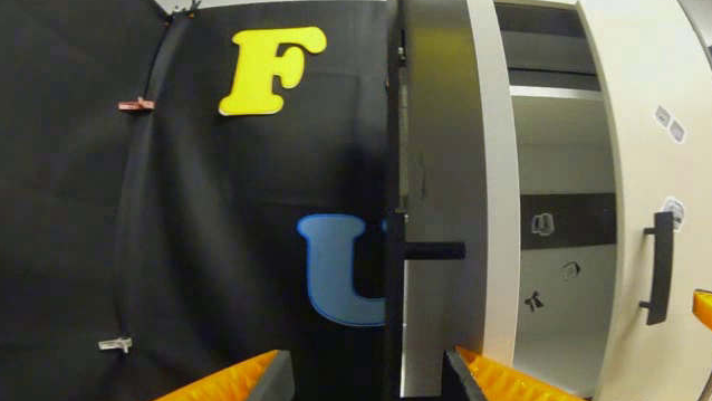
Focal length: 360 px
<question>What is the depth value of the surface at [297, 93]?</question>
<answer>roughly 90.9 centimetres</answer>
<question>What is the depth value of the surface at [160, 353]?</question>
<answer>roughly 76.5 centimetres</answer>
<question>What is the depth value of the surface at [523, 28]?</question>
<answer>roughly 49.1 centimetres</answer>
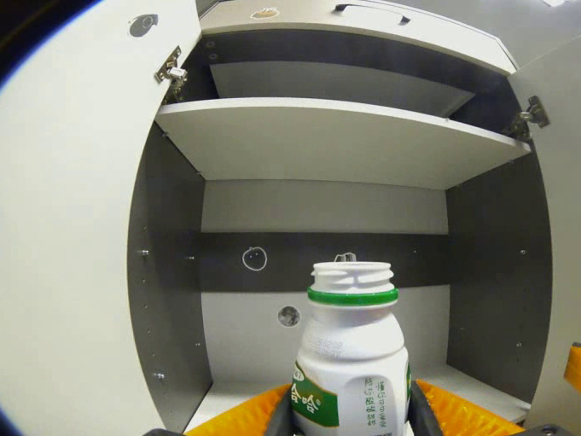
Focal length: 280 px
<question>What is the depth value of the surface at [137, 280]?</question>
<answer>roughly 24.6 centimetres</answer>
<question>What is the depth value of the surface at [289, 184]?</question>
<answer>roughly 52.1 centimetres</answer>
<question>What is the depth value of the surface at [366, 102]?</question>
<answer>roughly 50.6 centimetres</answer>
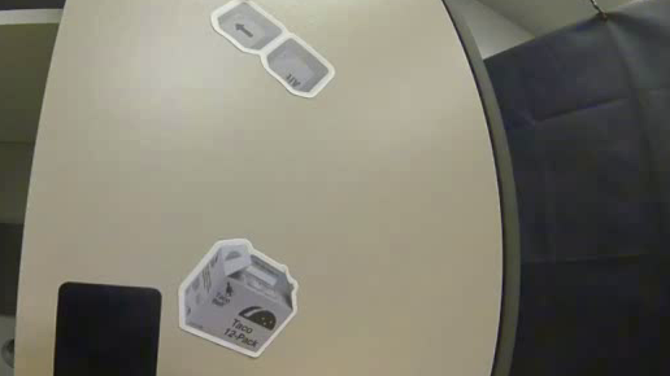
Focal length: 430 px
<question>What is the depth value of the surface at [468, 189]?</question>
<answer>roughly 22.9 centimetres</answer>
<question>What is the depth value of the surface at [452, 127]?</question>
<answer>roughly 23.7 centimetres</answer>
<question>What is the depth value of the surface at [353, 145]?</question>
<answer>roughly 19.5 centimetres</answer>
